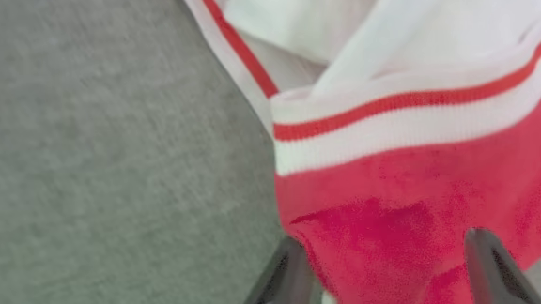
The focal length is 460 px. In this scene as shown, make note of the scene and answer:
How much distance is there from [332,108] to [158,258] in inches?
2.24

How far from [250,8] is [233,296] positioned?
7.0 cm

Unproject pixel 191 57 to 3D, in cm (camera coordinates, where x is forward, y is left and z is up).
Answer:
(12.4, 1.9, 2.3)

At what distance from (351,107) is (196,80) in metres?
0.045

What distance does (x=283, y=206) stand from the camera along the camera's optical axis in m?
0.102

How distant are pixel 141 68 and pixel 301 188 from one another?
2.01 inches

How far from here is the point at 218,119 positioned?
124 mm

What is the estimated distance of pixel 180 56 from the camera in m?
0.124

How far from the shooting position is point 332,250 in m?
0.101

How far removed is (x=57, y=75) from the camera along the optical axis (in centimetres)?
12.0

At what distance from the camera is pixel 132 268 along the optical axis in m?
0.118

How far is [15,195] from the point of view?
4.56 inches

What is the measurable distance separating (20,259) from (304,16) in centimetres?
8.2

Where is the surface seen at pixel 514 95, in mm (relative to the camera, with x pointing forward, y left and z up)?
(100, -57, 14)

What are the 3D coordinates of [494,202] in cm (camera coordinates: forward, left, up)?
(11.6, -6.0, -1.4)

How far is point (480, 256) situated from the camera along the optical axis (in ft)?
0.281

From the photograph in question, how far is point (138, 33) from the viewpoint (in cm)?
12.3

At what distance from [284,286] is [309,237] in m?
0.017
